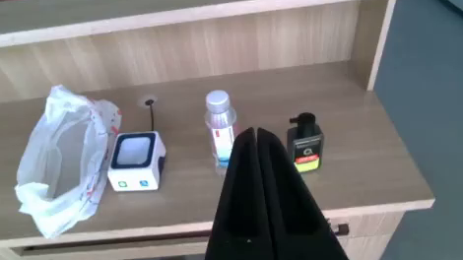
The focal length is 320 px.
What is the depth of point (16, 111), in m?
0.891
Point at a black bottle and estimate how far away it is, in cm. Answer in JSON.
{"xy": [305, 147], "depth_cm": 59.9}
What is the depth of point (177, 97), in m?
0.853
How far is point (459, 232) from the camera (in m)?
1.352
